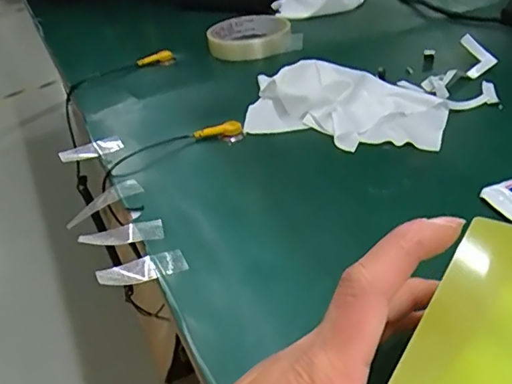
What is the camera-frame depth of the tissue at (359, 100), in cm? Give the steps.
Opposite edges: (259, 92), (445, 126)
Physical size across the line of sight ≈ 16.3 cm
Size in pixels = √((445 - 259)² + (126 - 92)²) = 189 px
Focal length ≈ 530 px
Distance = focal length · physical size / size in pixels = 530 · 16.3 / 189 = 45.7 cm
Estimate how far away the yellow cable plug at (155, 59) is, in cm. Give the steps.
Opposite edges: (136, 61), (174, 56)
Physical size across the line of sight ≈ 4.5 cm
Size in pixels = √((174 - 136)² + (61 - 56)²) = 38 px
Distance = focal length · physical size / size in pixels = 530 · 4.5 / 38 = 62.8 cm
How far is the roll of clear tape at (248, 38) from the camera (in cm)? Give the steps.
Opposite edges: (207, 44), (302, 34)
Physical size across the line of sight ≈ 11.0 cm
Size in pixels = √((302 - 207)² + (44 - 34)²) = 96 px
Distance = focal length · physical size / size in pixels = 530 · 11.0 / 96 = 60.7 cm
